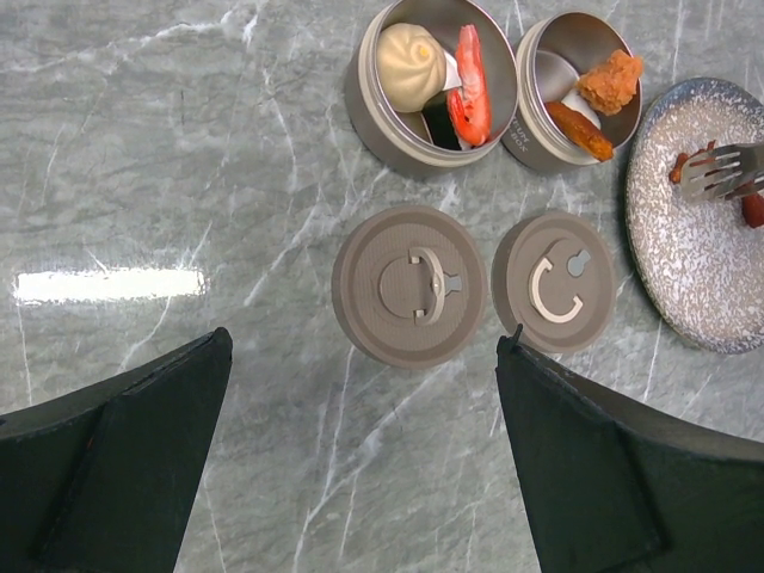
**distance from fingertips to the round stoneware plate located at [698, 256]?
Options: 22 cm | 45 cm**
45 cm

